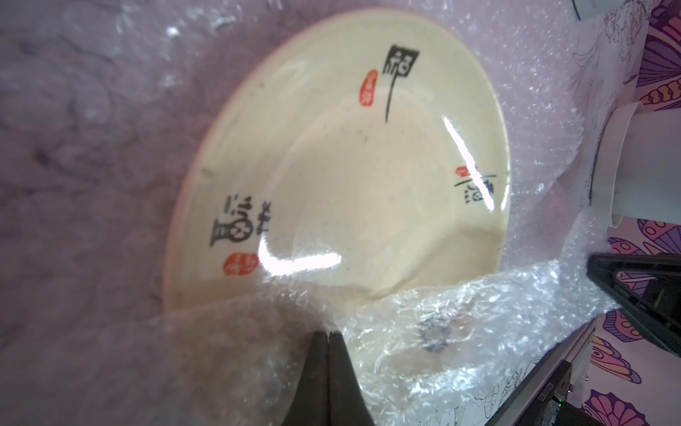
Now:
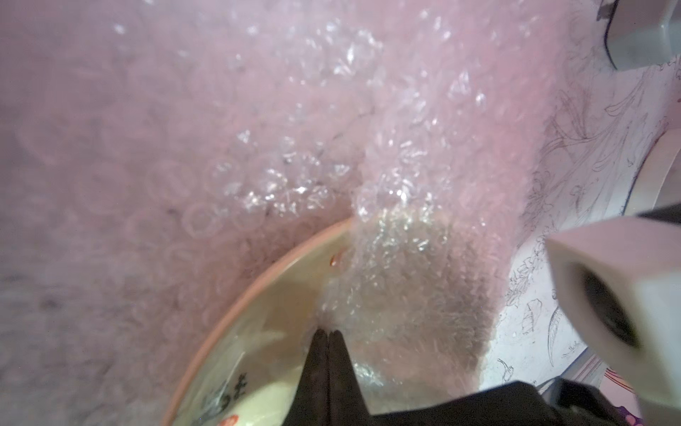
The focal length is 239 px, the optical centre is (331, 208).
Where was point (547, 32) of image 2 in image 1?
out of view
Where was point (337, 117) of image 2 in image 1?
out of view
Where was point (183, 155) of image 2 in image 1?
out of view
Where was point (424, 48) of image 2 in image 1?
out of view
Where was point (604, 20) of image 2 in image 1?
out of view
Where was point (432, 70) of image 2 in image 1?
out of view
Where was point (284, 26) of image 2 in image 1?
out of view
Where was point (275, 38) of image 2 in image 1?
out of view
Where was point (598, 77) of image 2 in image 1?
[564, 17]
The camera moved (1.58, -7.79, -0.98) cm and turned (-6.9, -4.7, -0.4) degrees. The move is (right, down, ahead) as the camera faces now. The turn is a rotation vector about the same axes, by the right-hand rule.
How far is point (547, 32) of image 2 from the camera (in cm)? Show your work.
Same point in image 1: out of view, so can't triangulate
Estimated depth: about 12.4 cm
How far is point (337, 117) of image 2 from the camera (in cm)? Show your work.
Same point in image 1: out of view, so can't triangulate
Estimated depth: about 7.9 cm
